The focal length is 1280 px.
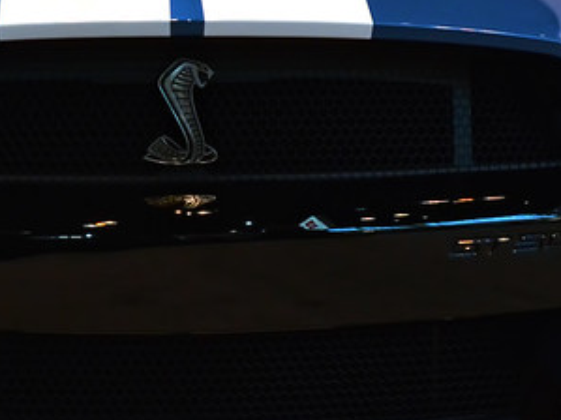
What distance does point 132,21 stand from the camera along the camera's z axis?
1.21 m

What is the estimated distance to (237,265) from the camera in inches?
48.8

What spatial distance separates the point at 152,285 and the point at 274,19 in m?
0.28

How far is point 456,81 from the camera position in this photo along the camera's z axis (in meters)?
1.36

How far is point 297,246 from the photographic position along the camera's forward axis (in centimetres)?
125

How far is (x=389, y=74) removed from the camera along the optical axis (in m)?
1.34

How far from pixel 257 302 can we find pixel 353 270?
0.10 m

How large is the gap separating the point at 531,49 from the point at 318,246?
30 centimetres

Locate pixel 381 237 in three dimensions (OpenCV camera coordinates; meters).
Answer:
(0.10, 0.03, 1.26)

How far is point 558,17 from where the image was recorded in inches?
52.8

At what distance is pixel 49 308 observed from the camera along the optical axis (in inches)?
48.5

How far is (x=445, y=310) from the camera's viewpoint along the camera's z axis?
1.30 meters

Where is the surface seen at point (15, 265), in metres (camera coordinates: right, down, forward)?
(-0.25, 0.05, 1.21)

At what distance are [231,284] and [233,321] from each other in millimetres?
41

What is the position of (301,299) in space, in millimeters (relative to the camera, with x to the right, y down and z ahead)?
(19, 86, 1262)

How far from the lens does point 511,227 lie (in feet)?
4.22

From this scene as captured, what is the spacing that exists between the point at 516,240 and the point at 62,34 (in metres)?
0.49
